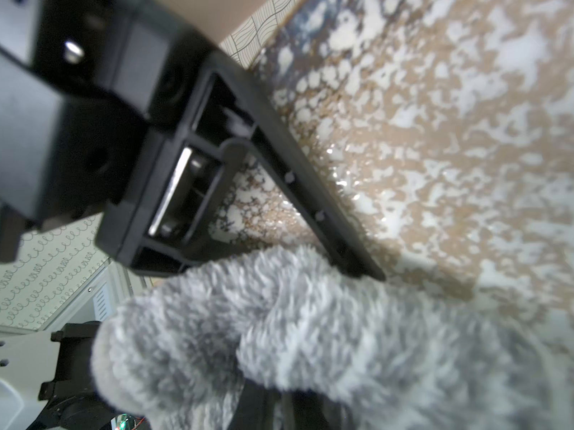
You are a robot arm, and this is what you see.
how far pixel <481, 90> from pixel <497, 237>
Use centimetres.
3.7 centimetres.

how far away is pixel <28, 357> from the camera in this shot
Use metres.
0.208 metres.

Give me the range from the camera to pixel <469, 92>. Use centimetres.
6.2 centimetres.

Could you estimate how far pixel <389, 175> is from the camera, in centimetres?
7.3 centimetres.

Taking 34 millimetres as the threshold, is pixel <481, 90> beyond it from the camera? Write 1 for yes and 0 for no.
1

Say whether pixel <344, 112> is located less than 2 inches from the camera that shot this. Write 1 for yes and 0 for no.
0

